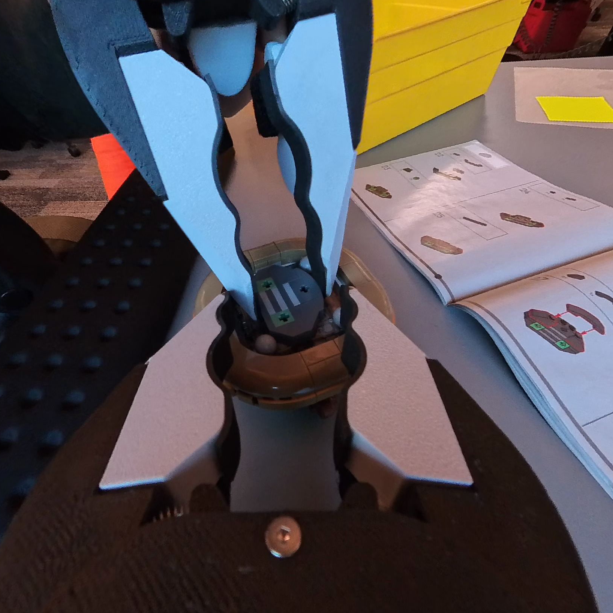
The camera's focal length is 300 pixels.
the open instruction booklet near column 505, row 239 to the dark grey oval insert near column 287, row 305 dist: 20.0cm
Euclidean distance the grey table near column 416, row 317 to the spot at pixel column 125, row 158: 137.7cm
further back: the dark grey oval insert near column 287, row 305 or the spot at pixel column 447, row 245: The spot at pixel column 447, row 245
point-to-point distance the spot at pixel column 447, row 245–the spot at pixel column 576, row 127: 29.0cm
